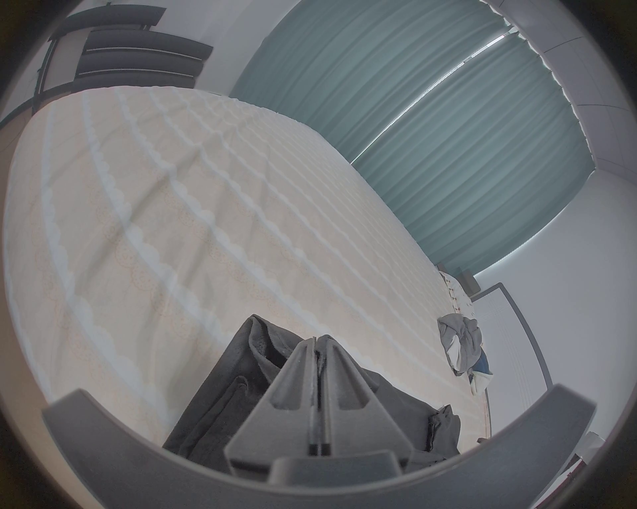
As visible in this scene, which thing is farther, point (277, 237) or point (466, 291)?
point (466, 291)

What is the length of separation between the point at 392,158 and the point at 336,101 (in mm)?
722

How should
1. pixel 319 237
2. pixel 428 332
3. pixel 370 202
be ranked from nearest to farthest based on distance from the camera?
pixel 319 237
pixel 428 332
pixel 370 202

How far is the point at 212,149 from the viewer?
0.243m

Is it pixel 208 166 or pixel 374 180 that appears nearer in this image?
pixel 208 166

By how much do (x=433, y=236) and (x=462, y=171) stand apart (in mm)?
664

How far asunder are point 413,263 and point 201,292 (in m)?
0.781

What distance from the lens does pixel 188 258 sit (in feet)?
0.467

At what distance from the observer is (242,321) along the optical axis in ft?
0.488

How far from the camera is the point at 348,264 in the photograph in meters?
0.328

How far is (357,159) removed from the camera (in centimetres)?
139.9

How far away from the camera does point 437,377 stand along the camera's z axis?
33.3 cm

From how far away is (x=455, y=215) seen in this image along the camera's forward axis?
132.1 centimetres

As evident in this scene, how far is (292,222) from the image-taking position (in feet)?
0.925

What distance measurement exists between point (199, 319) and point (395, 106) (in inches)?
69.89

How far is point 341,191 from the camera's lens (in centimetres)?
56.4

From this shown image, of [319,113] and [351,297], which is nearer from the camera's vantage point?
[351,297]

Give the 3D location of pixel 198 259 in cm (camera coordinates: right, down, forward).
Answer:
(-11.8, 0.5, 14.9)

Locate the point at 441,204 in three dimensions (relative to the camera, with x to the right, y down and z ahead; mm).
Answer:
(1126, -456, 1327)

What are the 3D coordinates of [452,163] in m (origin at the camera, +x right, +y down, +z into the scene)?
(1.155, -0.785, 1.131)

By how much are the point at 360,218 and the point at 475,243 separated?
1664 mm

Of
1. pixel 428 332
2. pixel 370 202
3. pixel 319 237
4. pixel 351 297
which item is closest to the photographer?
pixel 351 297

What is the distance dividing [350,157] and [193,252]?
5.206 ft
